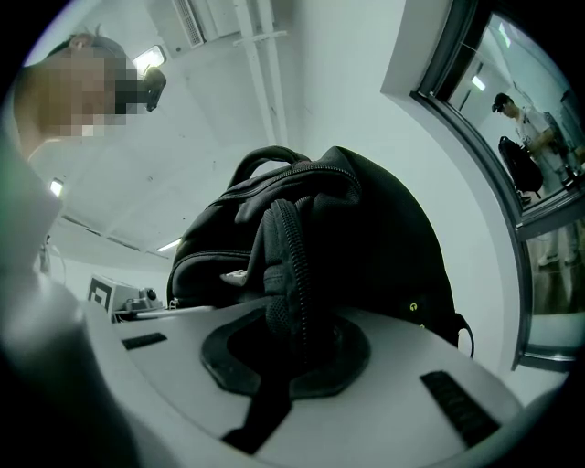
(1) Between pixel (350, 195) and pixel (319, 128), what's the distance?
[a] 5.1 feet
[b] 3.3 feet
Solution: a
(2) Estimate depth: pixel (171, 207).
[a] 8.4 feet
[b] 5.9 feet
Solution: a
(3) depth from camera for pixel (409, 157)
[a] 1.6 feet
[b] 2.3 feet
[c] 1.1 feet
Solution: a
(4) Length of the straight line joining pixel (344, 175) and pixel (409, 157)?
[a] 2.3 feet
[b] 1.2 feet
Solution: a
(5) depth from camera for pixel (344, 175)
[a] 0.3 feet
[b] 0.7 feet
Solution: a
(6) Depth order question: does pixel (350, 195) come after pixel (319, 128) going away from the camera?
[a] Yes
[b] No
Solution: b
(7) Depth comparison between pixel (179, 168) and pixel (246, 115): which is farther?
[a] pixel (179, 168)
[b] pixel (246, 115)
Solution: a
